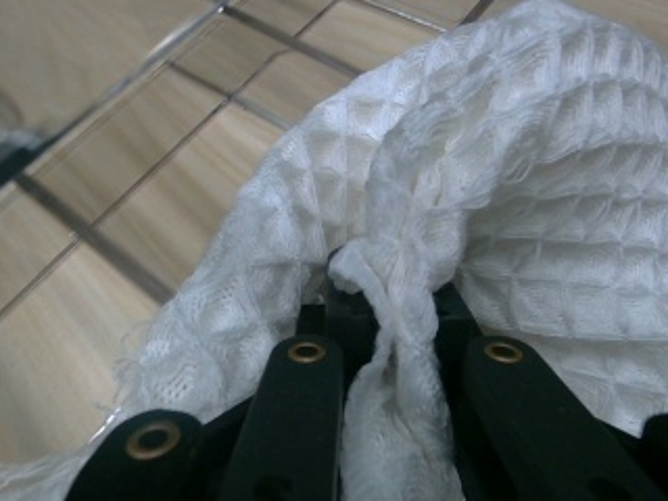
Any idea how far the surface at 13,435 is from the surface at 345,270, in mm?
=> about 122 millimeters
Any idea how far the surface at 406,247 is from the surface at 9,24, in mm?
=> about 266 millimeters
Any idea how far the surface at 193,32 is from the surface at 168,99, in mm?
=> about 44 millimeters
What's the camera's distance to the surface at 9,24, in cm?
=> about 23.7 centimeters
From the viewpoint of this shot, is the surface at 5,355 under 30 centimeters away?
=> yes
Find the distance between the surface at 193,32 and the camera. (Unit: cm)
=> about 21.5 centimeters
